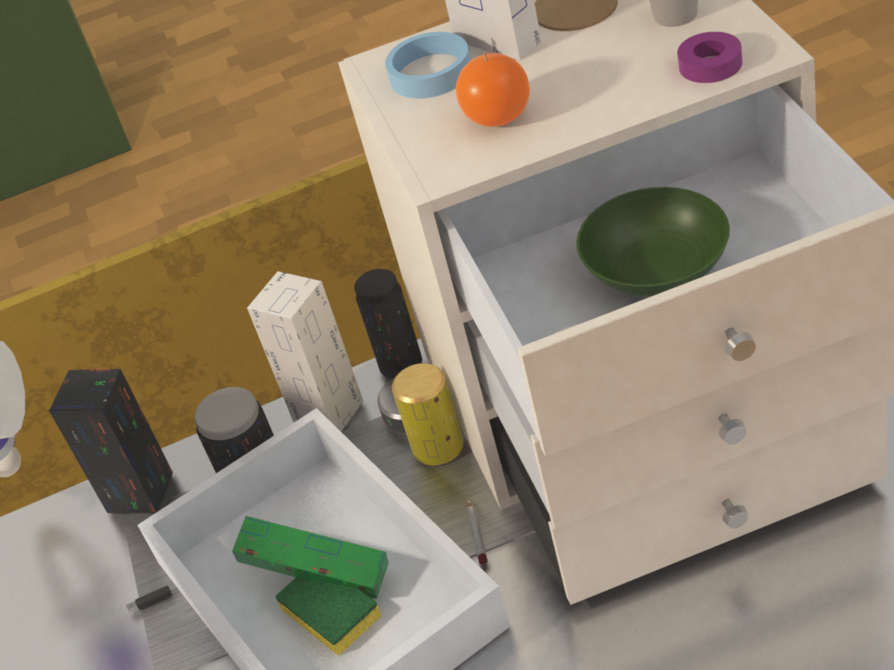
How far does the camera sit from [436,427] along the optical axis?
5.702 ft

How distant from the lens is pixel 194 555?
175.7cm

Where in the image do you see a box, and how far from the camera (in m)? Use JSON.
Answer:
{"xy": [305, 348], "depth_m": 1.751}

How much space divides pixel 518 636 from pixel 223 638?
0.324 metres

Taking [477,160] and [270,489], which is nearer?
[477,160]

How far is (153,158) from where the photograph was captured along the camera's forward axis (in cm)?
380.1

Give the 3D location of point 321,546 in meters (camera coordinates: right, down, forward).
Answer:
(-0.144, 0.243, 1.647)

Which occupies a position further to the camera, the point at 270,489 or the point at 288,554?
the point at 270,489

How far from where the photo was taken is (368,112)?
60.43 inches

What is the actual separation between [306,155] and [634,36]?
7.235ft

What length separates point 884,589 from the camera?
1.532m

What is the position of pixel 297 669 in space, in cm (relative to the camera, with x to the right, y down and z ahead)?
(-16.7, 37.4, 160.4)

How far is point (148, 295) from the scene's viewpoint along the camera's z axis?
2104mm

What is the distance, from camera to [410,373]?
5.702ft

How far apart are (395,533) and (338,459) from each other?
13.1cm

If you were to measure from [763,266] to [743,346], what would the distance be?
0.073 m

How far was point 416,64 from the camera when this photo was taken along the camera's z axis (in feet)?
5.202

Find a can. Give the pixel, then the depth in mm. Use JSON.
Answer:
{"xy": [428, 414], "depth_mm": 1719}

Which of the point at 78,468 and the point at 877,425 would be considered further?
the point at 78,468
